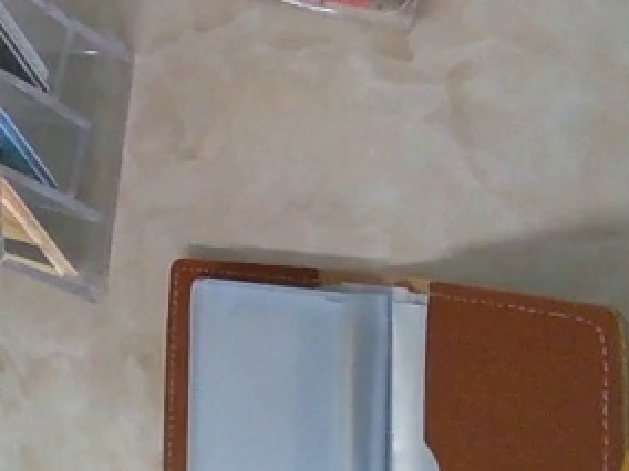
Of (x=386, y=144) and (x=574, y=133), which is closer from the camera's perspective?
(x=574, y=133)

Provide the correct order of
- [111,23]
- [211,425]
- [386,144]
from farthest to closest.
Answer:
[111,23] > [211,425] > [386,144]

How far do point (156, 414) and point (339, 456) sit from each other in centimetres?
8.6

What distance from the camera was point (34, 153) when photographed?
0.29 meters

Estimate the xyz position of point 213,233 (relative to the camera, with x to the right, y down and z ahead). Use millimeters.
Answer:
(-34, -1, 291)

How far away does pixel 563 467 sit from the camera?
7.96 inches

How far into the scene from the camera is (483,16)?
23.2 cm

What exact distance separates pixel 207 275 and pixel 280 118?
2.22 inches

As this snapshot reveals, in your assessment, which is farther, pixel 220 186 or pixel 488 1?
pixel 220 186

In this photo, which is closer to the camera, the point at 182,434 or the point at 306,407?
the point at 306,407

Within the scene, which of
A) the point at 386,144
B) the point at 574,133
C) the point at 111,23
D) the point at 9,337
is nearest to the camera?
the point at 574,133

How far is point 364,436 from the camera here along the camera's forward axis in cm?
24.6

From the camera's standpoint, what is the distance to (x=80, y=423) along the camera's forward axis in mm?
336

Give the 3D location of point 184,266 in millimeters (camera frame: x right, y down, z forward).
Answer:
(-44, 10, 291)

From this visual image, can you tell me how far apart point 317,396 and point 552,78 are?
107mm

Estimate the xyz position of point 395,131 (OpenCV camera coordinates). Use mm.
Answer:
(22, -29, 249)

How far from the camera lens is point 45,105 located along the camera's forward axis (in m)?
0.29

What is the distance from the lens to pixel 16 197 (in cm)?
29.4

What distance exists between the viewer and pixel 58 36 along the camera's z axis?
0.29m

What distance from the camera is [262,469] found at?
266 mm

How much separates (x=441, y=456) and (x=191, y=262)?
0.344 feet

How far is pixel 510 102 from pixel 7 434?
0.838 feet

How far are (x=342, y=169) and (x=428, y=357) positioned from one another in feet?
0.20
